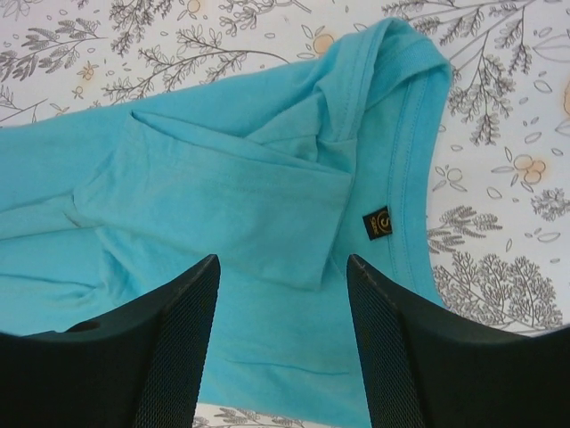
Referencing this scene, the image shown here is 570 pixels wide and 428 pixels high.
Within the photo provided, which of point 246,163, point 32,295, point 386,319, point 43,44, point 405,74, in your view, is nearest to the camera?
point 386,319

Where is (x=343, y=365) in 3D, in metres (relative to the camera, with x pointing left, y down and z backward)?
(-0.039, 0.098, -0.233)

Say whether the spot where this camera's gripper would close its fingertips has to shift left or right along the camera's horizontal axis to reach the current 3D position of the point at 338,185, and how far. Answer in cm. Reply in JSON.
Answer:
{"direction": "right", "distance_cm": 3.5}

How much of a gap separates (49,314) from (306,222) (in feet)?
0.759

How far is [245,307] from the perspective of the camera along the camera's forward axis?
24.5 cm

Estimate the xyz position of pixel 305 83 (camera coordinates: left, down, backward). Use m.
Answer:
(-0.012, -0.081, -0.210)

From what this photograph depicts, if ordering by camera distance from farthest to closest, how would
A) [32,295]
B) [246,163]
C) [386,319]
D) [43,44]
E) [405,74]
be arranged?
[32,295] > [43,44] > [246,163] > [405,74] > [386,319]

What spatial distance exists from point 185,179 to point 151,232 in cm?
4.5

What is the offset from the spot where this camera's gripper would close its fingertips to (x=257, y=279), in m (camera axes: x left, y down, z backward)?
(0.018, 0.023, -0.092)

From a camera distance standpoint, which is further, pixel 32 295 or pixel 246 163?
pixel 32 295

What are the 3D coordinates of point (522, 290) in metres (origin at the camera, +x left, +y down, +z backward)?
(-0.140, 0.043, -0.204)

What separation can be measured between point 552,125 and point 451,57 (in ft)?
0.221

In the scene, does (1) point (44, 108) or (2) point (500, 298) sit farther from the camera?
(1) point (44, 108)

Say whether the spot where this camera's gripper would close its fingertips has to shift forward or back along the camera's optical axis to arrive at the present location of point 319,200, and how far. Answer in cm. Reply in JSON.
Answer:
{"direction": "forward", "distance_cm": 7.4}

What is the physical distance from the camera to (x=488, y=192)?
20.3 cm

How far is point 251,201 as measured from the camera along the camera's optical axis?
0.236m

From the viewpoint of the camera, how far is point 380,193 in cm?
21.7

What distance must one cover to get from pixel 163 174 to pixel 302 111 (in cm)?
10.9

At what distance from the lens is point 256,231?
0.781ft

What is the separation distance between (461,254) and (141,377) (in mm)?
195

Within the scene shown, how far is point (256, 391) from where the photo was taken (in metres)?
0.250

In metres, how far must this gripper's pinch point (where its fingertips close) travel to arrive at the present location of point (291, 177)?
0.089

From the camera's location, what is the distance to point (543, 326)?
0.666ft

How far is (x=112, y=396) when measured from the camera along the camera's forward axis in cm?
6.1

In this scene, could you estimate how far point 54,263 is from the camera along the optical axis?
0.924 ft

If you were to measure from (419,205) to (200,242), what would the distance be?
147mm

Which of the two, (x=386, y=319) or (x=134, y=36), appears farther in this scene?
(x=134, y=36)
